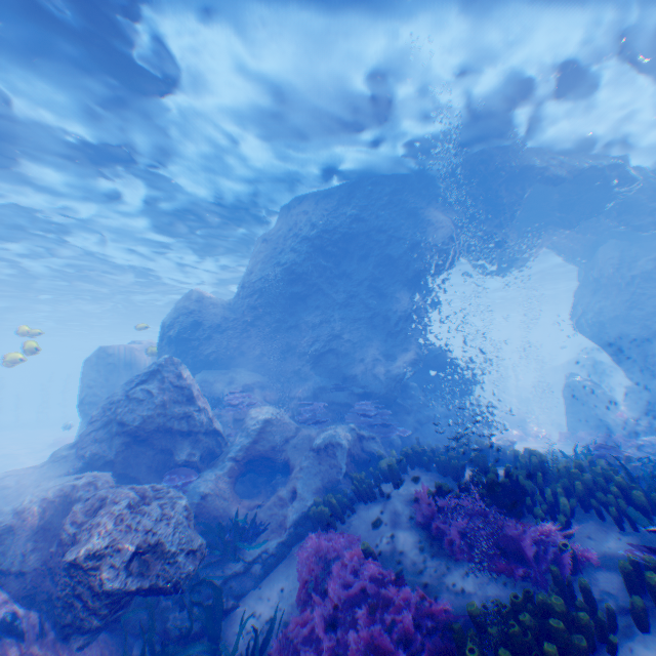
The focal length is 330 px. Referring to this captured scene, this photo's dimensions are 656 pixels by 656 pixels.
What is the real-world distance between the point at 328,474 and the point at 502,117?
42.3ft

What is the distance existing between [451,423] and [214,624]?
1046cm

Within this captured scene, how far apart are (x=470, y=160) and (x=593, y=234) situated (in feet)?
29.5

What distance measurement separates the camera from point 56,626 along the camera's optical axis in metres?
4.77

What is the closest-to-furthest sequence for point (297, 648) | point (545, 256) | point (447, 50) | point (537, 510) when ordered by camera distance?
1. point (297, 648)
2. point (537, 510)
3. point (447, 50)
4. point (545, 256)

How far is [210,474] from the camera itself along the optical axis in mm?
8516

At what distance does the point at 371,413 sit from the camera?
38.0ft

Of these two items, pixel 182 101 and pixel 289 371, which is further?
pixel 289 371

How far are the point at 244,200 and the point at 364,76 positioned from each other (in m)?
8.04

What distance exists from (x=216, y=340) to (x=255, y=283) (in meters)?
3.02

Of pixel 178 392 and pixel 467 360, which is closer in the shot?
pixel 178 392

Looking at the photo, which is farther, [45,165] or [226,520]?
[45,165]

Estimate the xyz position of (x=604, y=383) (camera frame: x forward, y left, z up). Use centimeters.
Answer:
(3369, -2837, -574)

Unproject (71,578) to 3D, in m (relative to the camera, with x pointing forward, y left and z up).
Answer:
(4.62, 3.62, -3.53)

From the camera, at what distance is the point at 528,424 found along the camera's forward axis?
24.0 meters

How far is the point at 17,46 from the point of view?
808 cm

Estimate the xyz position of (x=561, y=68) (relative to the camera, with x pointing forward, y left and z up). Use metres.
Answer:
(9.58, -6.81, 7.59)

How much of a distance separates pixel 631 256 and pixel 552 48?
514 inches

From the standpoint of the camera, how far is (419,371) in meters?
15.6

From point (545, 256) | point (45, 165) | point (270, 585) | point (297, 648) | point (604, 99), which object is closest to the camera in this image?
point (297, 648)

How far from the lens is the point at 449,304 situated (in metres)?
44.9

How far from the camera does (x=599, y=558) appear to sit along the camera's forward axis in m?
4.84

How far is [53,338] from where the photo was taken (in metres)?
53.4
